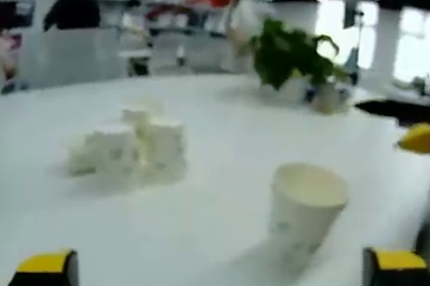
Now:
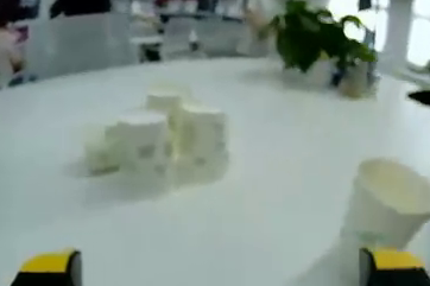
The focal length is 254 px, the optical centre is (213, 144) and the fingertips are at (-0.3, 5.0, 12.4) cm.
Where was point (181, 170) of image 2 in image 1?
[146, 174]
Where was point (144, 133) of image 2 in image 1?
[114, 141]
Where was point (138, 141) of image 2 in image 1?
[109, 147]
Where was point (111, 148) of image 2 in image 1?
[90, 153]
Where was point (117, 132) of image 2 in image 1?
[93, 140]
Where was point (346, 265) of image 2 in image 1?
[272, 256]
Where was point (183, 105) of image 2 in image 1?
[149, 118]
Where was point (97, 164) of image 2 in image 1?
[79, 165]
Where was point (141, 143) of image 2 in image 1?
[112, 147]
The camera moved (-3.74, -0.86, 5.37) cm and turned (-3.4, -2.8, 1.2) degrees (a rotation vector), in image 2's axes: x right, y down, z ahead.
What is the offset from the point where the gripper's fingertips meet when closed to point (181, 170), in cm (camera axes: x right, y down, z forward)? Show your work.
Same point in image 1: (146, 174)
Lens distortion: too large to triangulate
Estimated depth ≈ 28.8 cm
Right of the camera = (x - centre x) × depth / focal length = (181 - 213) × 28.8 / 254 = -3.6 cm
Down from the camera = (y - centre y) × depth / focal length = (170 - 144) × 28.8 / 254 = 2.9 cm
Offset = (right, down, depth) - fingertips = (-3.6, 2.9, 28.8) - (-0.3, 5.0, 12.4) = (-3.3, -2.1, 16.4) cm
Between the fingers? no
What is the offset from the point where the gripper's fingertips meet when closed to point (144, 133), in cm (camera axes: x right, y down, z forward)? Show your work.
Same point in image 1: (114, 141)
Lens distortion: too large to triangulate
Estimated depth ≈ 23.6 cm
Right of the camera ≈ -6.6 cm
Down from the camera ≈ -1.0 cm
Offset = (right, down, depth) - fingertips = (-6.6, -1.0, 23.6) - (-0.3, 5.0, 12.4) = (-6.3, -6.0, 11.2) cm
Between the fingers? no
